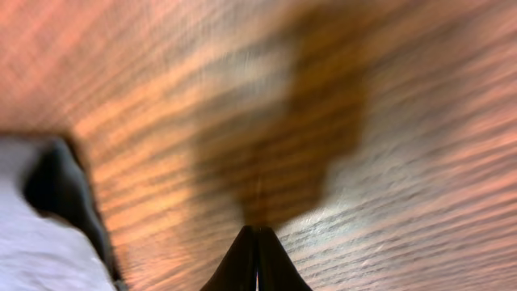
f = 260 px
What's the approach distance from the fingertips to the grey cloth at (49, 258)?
Around 1.7 cm to go.

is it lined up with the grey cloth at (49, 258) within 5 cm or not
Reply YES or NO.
NO

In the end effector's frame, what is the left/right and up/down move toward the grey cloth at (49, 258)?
Move the gripper 9.8 cm left and 2.9 cm down.

